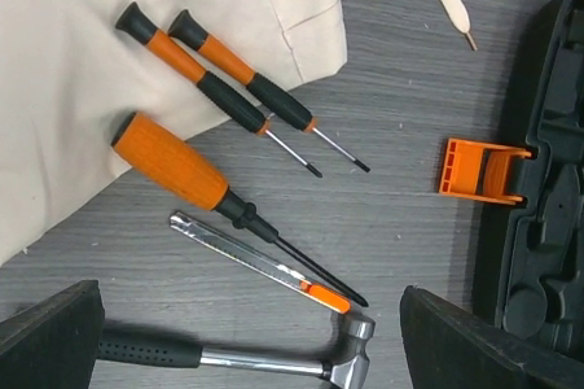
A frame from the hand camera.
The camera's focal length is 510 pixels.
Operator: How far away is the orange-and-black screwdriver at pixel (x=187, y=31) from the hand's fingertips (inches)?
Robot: around 6.4 inches
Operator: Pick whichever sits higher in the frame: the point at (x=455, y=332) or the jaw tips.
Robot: the jaw tips
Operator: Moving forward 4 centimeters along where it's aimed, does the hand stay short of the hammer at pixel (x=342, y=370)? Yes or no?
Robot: yes
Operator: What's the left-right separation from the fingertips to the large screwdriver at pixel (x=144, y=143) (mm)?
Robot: 56 millimeters to the left
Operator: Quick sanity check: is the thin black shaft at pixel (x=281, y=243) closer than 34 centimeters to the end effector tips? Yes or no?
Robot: yes
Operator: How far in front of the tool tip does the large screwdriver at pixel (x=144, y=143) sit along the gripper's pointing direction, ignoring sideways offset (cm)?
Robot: around 11.8 centimeters
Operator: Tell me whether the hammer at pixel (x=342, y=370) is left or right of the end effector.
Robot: right
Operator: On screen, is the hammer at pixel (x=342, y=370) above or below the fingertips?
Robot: below
